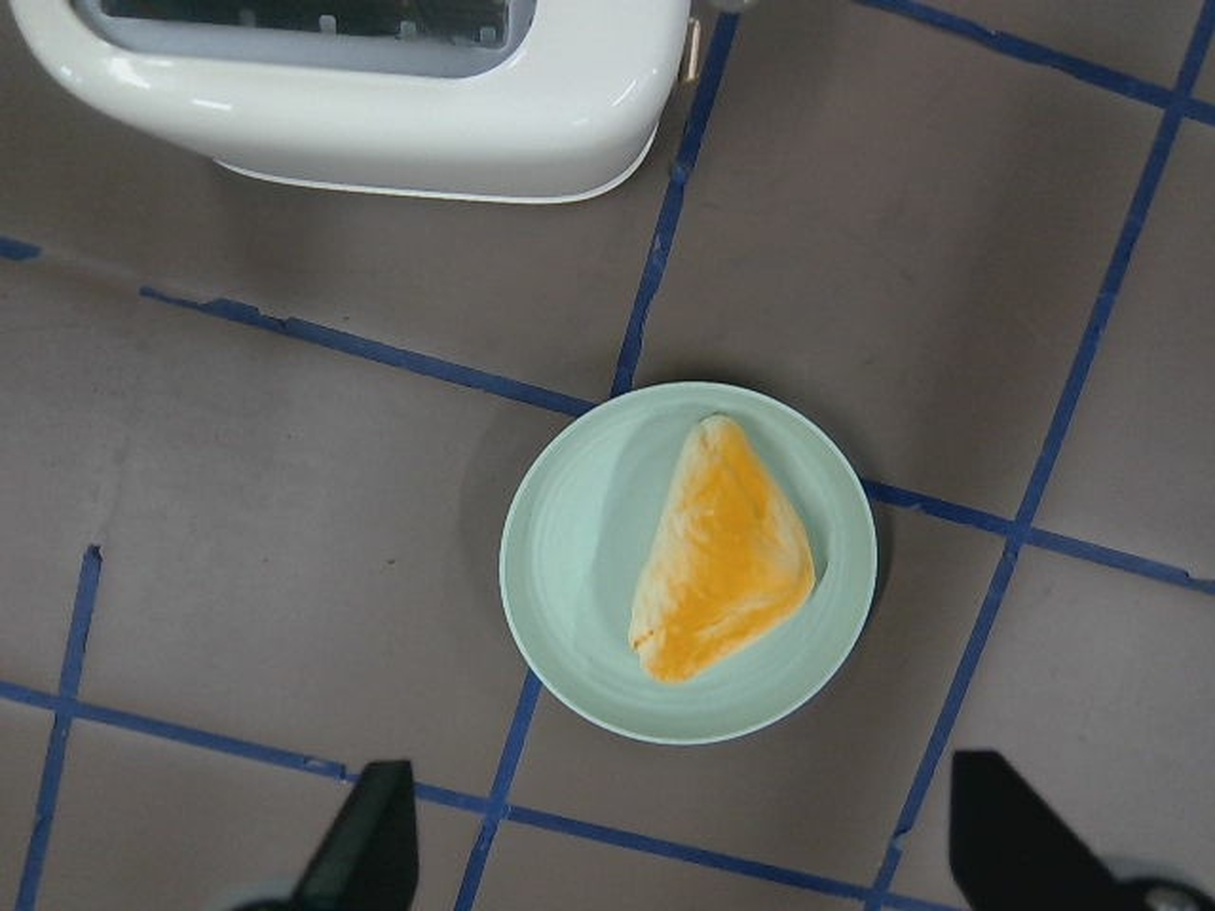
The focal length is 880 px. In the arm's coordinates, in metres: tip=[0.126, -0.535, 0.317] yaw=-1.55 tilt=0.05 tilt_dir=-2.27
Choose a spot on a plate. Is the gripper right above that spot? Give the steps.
Plate: pixel (583, 513)
Going straight down, the gripper lands at: (612, 489)
Error right in the image ~ -0.016 m
Error up in the image ~ -0.013 m
Image right, in the arm's axes = (cos(yaw), sin(yaw)) = (cos(-1.55), sin(-1.55)) = (0.021, -1.000)
Image up, in the arm's axes = (-sin(yaw), cos(yaw)) = (1.000, 0.021)
Move = error right * image right + error up * image up = -0.016 * (0.021, -1.000) + (-0.013) * (1.000, 0.021) = (-0.013, 0.016) m
New position = tip + move = (0.126, -0.535) + (-0.013, 0.016) = (0.113, -0.519) m
Length of the move = sqrt((-0.013)**2 + 0.016**2) = 0.021 m
Lined up (within 0.02 m)? 0.021 >= 0.02, so no
